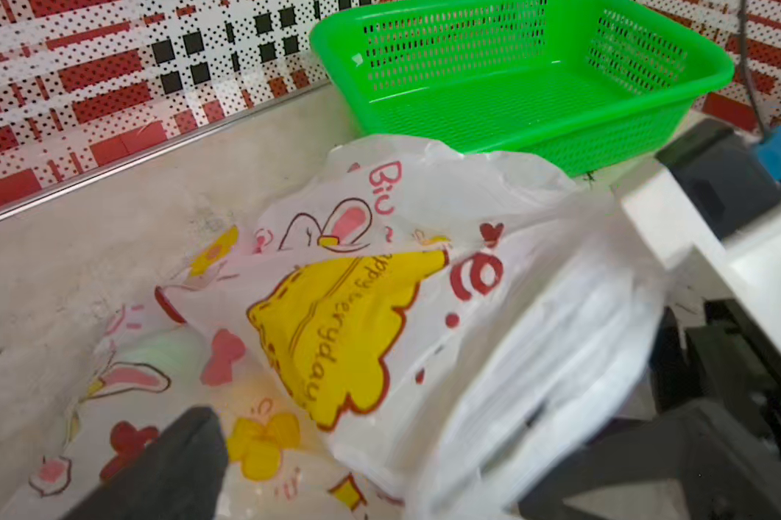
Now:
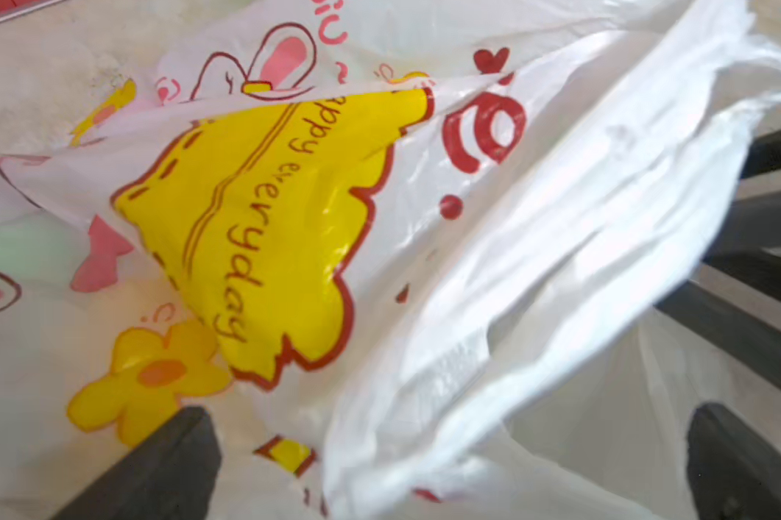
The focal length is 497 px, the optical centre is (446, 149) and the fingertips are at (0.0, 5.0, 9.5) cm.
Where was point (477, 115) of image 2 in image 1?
[472, 265]
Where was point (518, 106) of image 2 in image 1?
[498, 261]
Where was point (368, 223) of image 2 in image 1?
[401, 328]
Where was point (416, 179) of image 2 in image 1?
[432, 302]
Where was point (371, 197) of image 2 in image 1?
[404, 312]
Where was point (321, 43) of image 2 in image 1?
[375, 213]
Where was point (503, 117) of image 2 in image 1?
[488, 267]
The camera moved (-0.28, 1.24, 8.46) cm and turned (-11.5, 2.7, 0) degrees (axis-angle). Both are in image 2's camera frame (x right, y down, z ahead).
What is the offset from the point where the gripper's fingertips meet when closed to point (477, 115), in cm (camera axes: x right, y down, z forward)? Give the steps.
In image 1: (472, 265)
Lens distortion: small, but non-square pixels can throw off triangulation
Depth ~ 11.9 cm
Right of the camera = (x - centre x) * depth / focal length = (477 - 446) * 11.9 / 497 = 0.7 cm
Down from the camera = (y - centre y) * depth / focal length = (115 - 149) * 11.9 / 497 = -0.8 cm
From the fingertips = (right, down, depth) - fingertips = (0.7, -0.8, 11.9) - (0.0, 5.0, 9.5) = (0.7, -5.8, 2.4) cm
Between the fingers? no
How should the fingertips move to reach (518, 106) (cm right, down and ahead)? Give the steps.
In image 1: (498, 261)
Lens distortion: small, but non-square pixels can throw off triangulation
Depth ~ 11.9 cm
Right of the camera = (x - centre x) * depth / focal length = (518 - 446) * 11.9 / 497 = 1.7 cm
Down from the camera = (y - centre y) * depth / focal length = (106 - 149) * 11.9 / 497 = -1.0 cm
From the fingertips = (right, down, depth) - fingertips = (1.7, -1.0, 11.9) - (0.0, 5.0, 9.5) = (1.7, -6.0, 2.4) cm
Between the fingers? no
